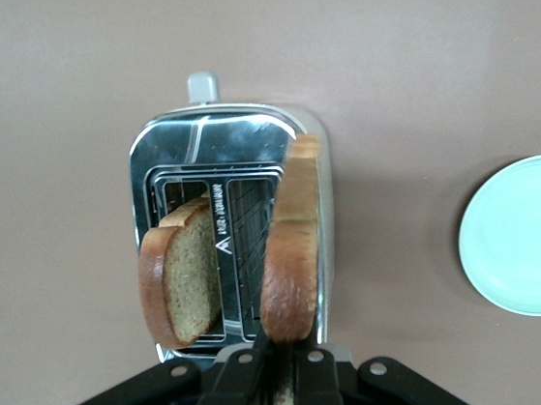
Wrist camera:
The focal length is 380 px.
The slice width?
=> ~18 mm.
